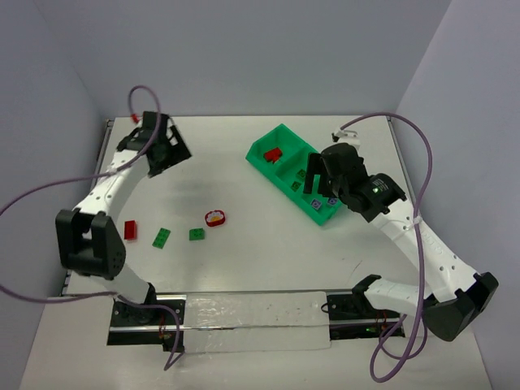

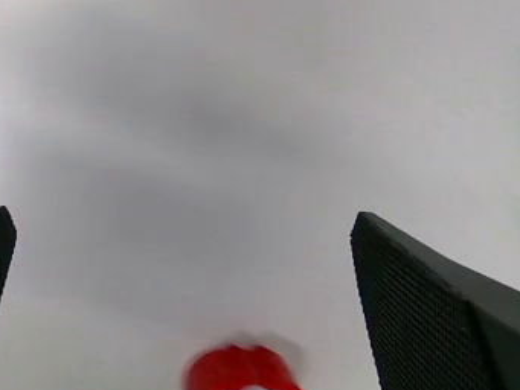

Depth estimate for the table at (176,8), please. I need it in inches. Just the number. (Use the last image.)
10.7
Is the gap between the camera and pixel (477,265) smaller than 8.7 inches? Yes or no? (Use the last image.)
no
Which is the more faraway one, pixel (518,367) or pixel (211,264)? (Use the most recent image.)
pixel (211,264)
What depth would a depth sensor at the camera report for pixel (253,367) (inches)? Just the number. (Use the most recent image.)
12.7
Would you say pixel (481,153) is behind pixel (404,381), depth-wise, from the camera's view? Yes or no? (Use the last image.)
yes
